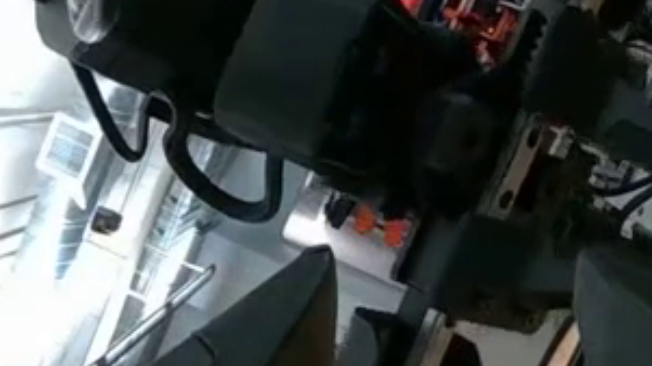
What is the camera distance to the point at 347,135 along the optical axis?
18.5 centimetres

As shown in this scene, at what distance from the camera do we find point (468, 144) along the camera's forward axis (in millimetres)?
199

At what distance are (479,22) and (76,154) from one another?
9.304 feet

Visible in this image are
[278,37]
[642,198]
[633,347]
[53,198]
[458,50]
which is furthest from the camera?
[53,198]

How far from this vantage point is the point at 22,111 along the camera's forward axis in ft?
12.748

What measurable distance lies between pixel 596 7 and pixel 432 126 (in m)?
0.067

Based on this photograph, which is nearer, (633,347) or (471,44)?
(633,347)

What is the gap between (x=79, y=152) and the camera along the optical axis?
4178mm

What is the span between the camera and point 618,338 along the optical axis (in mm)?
87

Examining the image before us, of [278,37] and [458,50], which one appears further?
[458,50]

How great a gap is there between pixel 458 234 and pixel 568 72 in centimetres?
5.5

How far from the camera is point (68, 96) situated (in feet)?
13.743

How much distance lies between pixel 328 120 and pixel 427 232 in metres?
0.054

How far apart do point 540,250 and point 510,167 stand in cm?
2.5

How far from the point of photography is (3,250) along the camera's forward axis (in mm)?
4243

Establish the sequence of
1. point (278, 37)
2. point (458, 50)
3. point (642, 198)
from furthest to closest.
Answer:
point (642, 198) > point (458, 50) > point (278, 37)

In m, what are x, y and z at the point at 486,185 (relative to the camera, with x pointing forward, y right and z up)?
(0.203, 0.047, -0.001)

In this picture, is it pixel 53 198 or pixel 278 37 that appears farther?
pixel 53 198

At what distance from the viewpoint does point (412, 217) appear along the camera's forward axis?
0.217m

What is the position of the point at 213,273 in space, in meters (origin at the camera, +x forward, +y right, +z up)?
(5.430, -0.834, -0.683)

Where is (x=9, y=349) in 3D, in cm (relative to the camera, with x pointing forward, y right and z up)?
(445.5, -190.2, -100.6)

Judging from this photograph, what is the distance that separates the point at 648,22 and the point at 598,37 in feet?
6.667

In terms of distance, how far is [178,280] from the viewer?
519.9 centimetres
